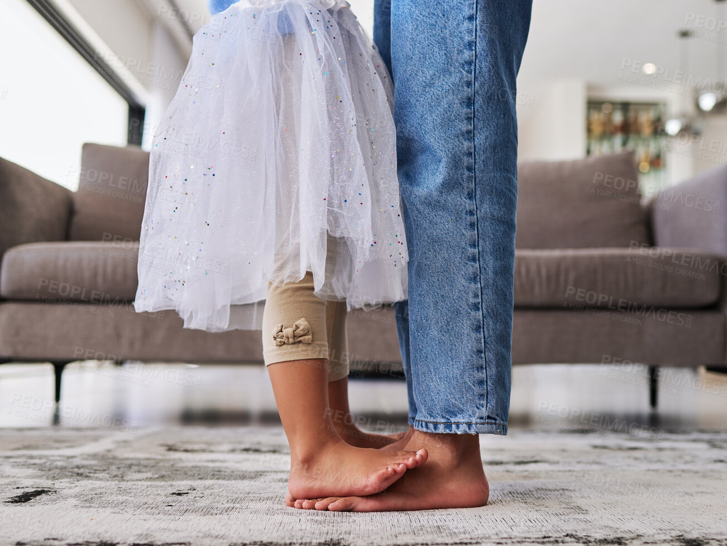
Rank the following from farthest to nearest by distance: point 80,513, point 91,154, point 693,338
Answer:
point 91,154, point 693,338, point 80,513

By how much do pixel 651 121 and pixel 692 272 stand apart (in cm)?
635

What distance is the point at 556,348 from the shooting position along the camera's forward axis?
5.26 ft

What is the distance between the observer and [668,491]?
0.81 meters

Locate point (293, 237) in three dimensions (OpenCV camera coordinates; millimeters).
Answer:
(-77, -40, 727)

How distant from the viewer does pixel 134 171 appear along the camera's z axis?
233 centimetres

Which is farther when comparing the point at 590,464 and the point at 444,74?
the point at 590,464

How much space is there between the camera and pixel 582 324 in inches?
63.1

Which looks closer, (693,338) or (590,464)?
(590,464)

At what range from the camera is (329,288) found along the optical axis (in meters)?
0.75

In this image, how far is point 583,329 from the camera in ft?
5.25

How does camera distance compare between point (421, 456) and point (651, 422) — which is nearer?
point (421, 456)

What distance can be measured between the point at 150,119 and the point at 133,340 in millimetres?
4527

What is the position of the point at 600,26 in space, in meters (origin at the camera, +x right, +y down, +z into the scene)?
(2.08, -2.16, 5.62)

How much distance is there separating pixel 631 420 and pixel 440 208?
1.23 m

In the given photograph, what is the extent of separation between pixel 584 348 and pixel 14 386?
221 cm

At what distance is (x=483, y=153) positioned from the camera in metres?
0.75

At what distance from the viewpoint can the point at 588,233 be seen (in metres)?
2.18

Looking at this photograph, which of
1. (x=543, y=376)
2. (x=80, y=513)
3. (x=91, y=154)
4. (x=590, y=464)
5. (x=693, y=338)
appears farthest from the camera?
(x=543, y=376)

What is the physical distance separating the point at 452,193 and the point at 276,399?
11.9 inches

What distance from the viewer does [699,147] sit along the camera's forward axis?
6.97 meters

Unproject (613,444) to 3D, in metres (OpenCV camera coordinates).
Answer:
(0.48, 0.33, 1.24)

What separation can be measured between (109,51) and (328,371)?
182 inches
